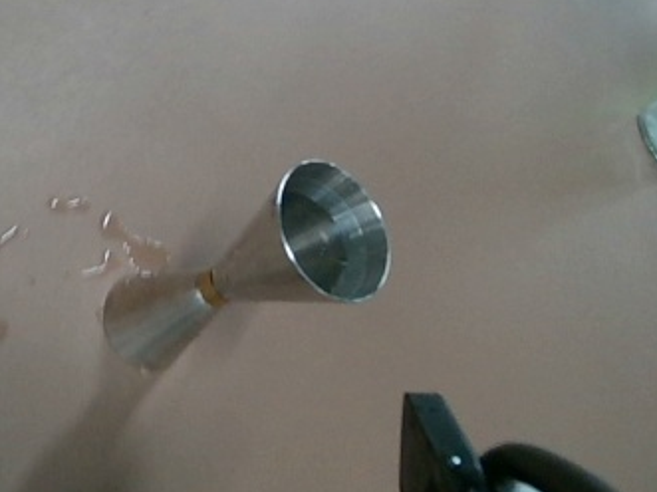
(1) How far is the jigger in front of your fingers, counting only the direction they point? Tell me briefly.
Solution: The jigger is 4.2 inches ahead.
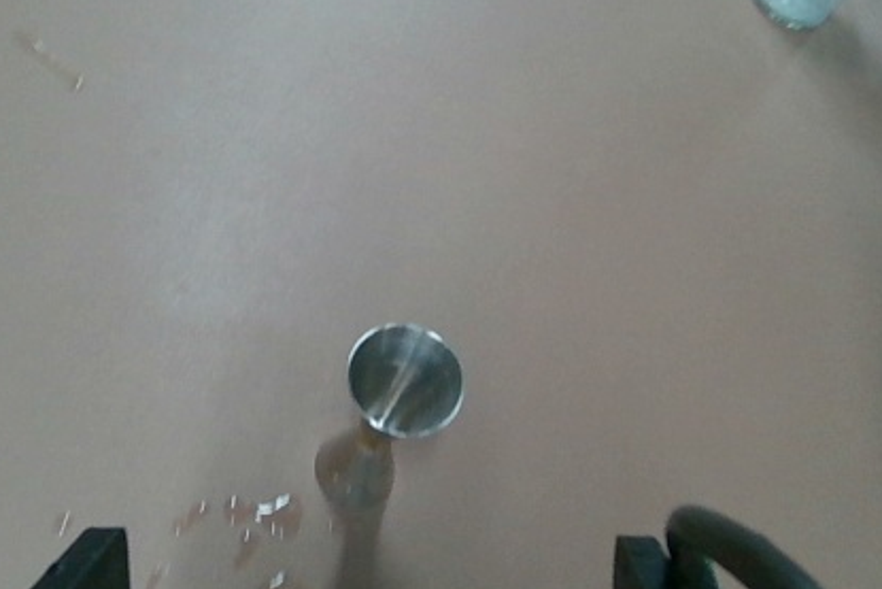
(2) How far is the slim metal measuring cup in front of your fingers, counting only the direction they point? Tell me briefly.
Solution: The slim metal measuring cup is 7.0 inches ahead.
